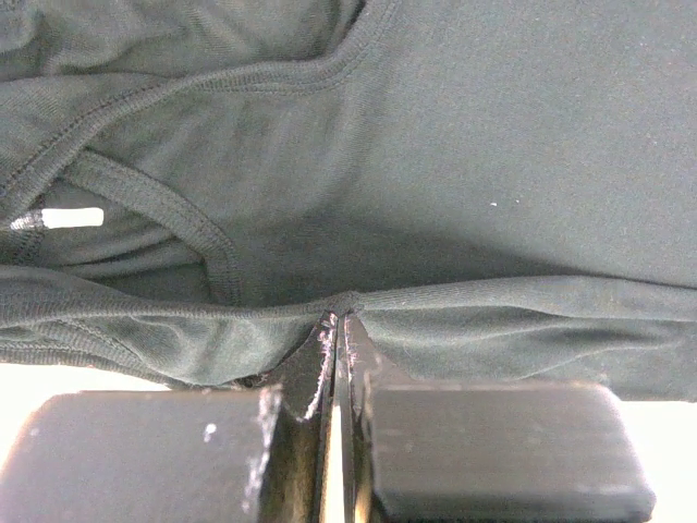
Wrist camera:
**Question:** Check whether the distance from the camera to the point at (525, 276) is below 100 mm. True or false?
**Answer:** False.

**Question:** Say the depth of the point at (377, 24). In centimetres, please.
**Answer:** About 17.6 cm.

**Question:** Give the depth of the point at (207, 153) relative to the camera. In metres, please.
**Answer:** I'd say 0.180 m.

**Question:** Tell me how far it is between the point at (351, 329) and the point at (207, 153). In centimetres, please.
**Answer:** Estimated: 10.7 cm.

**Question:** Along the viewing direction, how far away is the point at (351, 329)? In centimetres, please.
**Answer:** Estimated at 12.1 cm.

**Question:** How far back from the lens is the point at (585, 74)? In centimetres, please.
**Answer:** It's 21.7 cm away.

